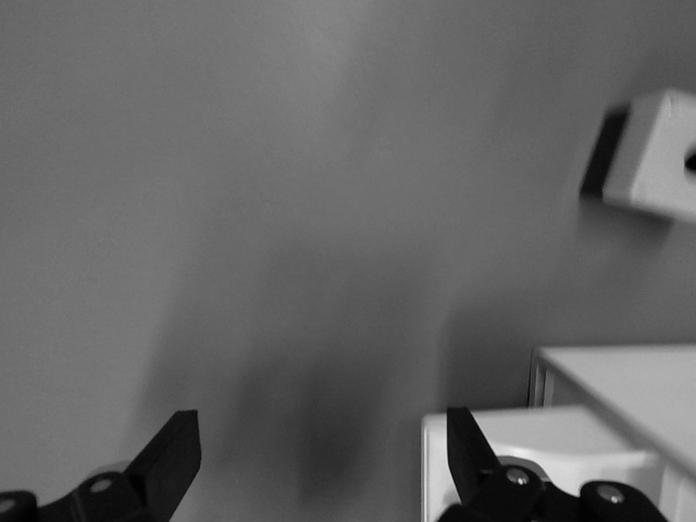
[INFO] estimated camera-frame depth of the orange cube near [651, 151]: 11.0 in.
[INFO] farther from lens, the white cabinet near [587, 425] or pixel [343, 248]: Pixel [343, 248].
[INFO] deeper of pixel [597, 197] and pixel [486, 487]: Pixel [597, 197].
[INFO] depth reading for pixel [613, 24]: 12.7 in.
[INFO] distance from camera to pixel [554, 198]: 13.7 in.
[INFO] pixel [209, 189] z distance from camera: 13.2 in.
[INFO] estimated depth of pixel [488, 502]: 3.7 in.
